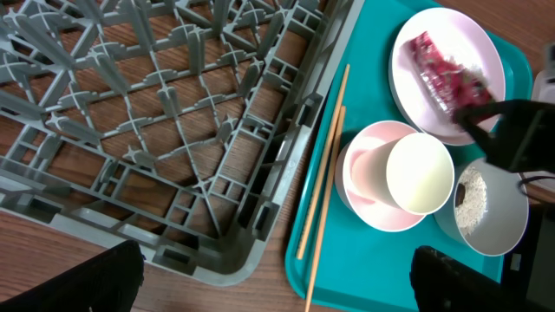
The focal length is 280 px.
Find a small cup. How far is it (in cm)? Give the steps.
Location: (403, 172)
Opposite edges: (391, 141), (418, 214)
Span in pixels = √((418 - 391)² + (214 - 141)²) = 78 px
True span ≈ 7.2 cm
Depth = focal length × true span / span in pixels = 280 × 7.2 / 78 = 25.8 cm
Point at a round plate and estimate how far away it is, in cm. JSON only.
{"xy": [460, 37], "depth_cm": 38.9}
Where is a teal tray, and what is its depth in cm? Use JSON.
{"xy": [362, 284], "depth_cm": 33.4}
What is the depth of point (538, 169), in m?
0.267
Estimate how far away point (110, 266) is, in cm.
7.8
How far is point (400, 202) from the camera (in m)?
0.254
